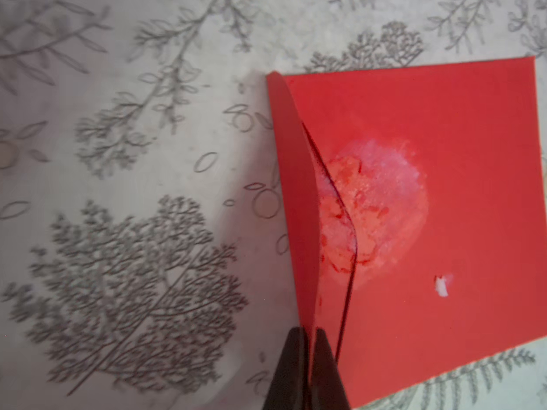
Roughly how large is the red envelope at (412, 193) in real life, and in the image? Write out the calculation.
Physical size ≈ 10.9 cm
Opposite edges: (400, 68), (430, 377)
Size in the image = √((430 - 400)² + (377 - 68)²) = 310 px
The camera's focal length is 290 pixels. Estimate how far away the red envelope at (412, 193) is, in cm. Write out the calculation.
Depth = focal length × physical size / size in the image = 290 × 10.9 / 310 = 10.2 cm
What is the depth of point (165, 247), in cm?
8.8
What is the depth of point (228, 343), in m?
0.09
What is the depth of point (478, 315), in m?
0.12
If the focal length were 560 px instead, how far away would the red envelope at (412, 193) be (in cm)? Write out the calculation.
Depth = focal length × physical size / size in the image = 560 × 10.9 / 310 = 19.7 cm
